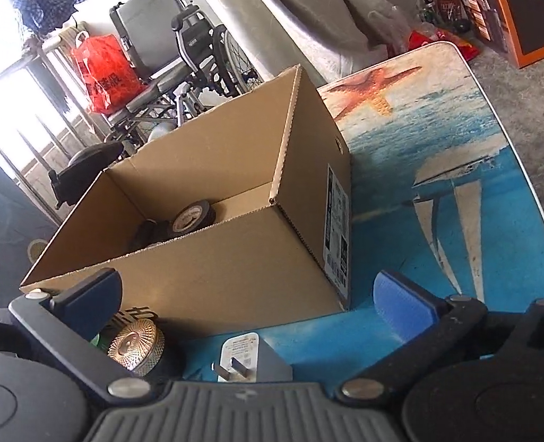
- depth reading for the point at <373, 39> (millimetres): 1440
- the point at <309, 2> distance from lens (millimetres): 1216
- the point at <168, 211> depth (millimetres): 533
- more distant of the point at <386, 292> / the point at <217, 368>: point at <217, 368>
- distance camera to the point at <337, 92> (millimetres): 583
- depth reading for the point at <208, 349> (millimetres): 322
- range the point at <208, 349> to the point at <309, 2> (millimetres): 1254
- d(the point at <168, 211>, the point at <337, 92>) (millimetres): 310
